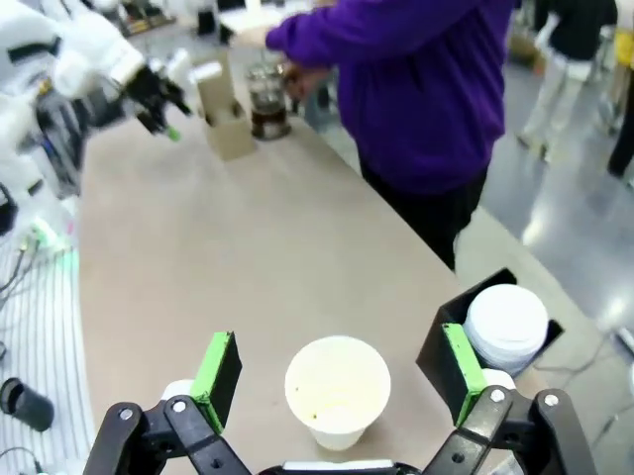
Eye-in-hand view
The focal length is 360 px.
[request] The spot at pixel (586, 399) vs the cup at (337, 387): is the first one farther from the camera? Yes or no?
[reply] yes
